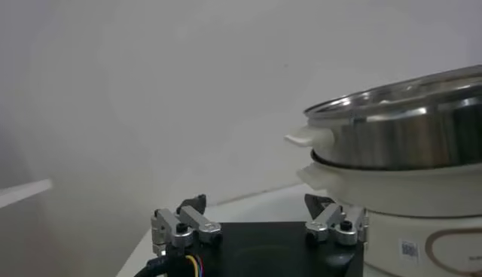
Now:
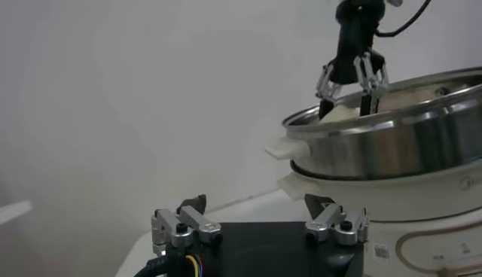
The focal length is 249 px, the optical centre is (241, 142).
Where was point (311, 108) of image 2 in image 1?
[336, 99]
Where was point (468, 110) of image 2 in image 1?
out of view
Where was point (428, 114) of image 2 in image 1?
[468, 101]
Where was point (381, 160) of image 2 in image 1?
[412, 149]
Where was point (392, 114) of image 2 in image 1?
[426, 99]
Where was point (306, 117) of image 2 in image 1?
[330, 108]
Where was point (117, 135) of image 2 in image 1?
[137, 123]
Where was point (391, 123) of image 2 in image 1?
[424, 109]
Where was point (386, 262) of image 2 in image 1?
[414, 260]
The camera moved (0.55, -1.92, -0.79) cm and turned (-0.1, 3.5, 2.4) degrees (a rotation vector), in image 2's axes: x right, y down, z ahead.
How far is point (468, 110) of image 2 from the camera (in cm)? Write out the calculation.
Same point in image 1: out of view, so can't triangulate
Estimated depth ≈ 24.7 cm
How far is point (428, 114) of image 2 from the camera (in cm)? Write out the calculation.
Same point in image 1: (468, 101)
Lens distortion: small
With the camera's turn undone = (468, 101) rotated by (0.1, -3.5, -2.4) degrees = (440, 94)
Disparity in y = 94 − 114 = -20 px
Pixels from centre = 94 − 142 = -48 px
Depth = (focal length × move down − pixels from centre × move ahead) / disparity = (249 × (-1.92) − (-48) × (-0.79)) / (-20) = (-478.08 − 37.92) / (-20) = -516 / (-20) = 25.8 cm
